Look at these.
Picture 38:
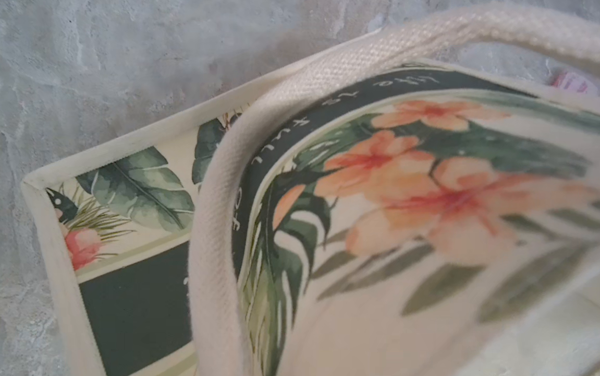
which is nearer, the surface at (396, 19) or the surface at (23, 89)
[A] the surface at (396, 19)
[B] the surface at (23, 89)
B
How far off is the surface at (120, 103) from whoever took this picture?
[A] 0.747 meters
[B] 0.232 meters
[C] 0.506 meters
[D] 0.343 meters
D
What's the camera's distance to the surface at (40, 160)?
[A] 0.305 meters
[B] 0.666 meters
A
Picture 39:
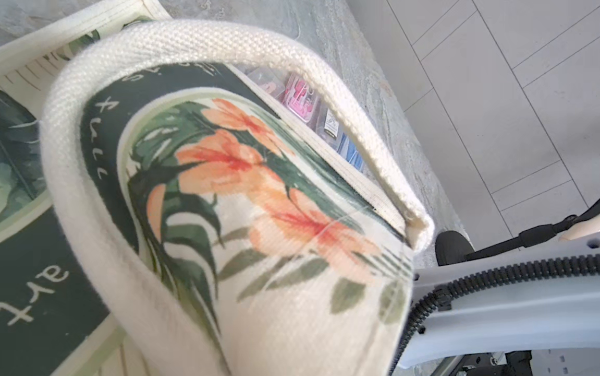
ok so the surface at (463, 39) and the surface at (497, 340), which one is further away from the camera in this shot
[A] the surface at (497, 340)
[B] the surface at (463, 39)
B
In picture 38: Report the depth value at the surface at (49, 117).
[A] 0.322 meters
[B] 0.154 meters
A
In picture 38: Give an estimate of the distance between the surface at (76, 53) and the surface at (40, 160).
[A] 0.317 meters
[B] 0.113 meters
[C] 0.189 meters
B
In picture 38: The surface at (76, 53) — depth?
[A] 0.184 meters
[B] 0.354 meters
B
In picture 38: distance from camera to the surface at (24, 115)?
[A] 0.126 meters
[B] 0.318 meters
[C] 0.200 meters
B
